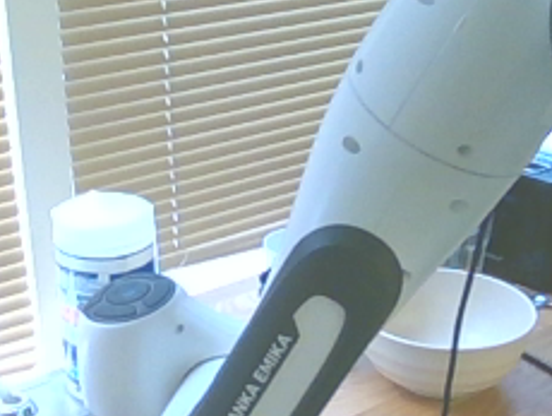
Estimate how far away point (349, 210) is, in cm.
50.6
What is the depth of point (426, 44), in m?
0.463
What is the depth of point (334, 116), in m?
0.522
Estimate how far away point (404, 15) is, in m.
0.474
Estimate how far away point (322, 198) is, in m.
0.515
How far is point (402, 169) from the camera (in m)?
0.494
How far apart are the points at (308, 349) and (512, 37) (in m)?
0.189
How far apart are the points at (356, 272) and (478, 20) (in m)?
0.137
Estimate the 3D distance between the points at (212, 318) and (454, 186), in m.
0.226
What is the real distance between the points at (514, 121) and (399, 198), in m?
0.067
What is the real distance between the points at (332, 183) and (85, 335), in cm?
23.6
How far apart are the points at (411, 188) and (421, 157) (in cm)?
1.8
